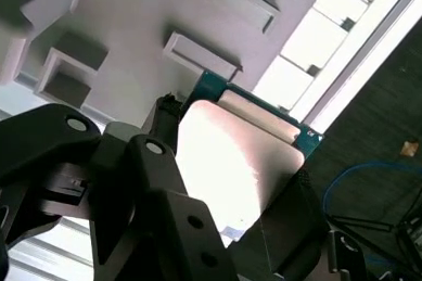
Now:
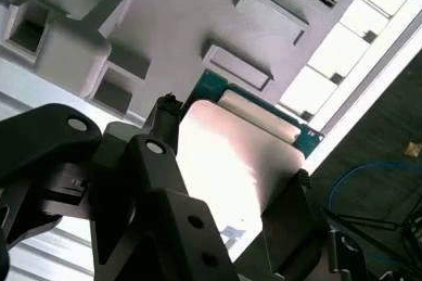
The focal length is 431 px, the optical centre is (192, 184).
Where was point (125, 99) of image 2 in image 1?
[82, 93]
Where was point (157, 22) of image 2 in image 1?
[114, 8]
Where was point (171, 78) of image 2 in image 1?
[132, 70]
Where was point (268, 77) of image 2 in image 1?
[236, 68]
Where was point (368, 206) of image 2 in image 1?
[363, 207]
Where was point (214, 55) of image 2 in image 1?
[176, 44]
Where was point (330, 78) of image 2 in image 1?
[306, 70]
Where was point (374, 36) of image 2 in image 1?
[352, 23]
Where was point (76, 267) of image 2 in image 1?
[43, 273]
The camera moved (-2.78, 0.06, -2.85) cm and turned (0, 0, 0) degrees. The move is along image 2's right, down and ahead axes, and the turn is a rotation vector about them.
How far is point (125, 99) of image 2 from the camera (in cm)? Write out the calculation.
In image 1: (82, 93)
Lens distortion: small
Without the rotation = (82, 93) rotated by (0, 0, 0) degrees = (82, 93)
Shift in x = 82 - 125 = -43 px
Pixels from centre = 82 - 192 = -110 px
Depth = (focal length * move right - pixels from centre * move ahead) / shift = (431 * (-2.78) - (-110) * (-2.85)) / (-43) = (-1198.18 - 313.5) / (-43) = -1511.68 / (-43) = 35.2 cm
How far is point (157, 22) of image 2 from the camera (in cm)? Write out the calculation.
In image 1: (114, 8)
Lens distortion: small
Without the rotation = (114, 8) rotated by (0, 0, 0) degrees = (114, 8)
Shift in x = 114 - 157 = -43 px
Pixels from centre = 114 - 192 = -78 px
Depth = (focal length * move right - pixels from centre * move ahead) / shift = (431 * (-2.78) - (-78) * (-2.85)) / (-43) = (-1198.18 - 222.3) / (-43) = -1420.48 / (-43) = 33.0 cm
